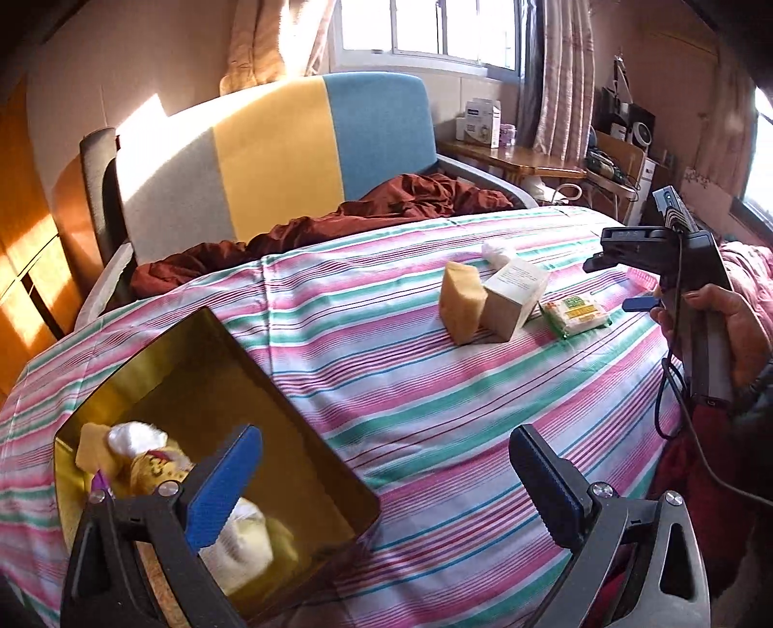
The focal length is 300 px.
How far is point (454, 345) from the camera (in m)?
0.308
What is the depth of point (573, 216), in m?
0.599
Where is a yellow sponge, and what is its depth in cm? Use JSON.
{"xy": [463, 295], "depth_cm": 27.6}
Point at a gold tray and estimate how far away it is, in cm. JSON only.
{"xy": [194, 382], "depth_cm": 27.7}
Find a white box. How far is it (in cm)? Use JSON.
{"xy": [481, 112], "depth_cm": 99.0}
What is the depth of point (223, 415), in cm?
25.0
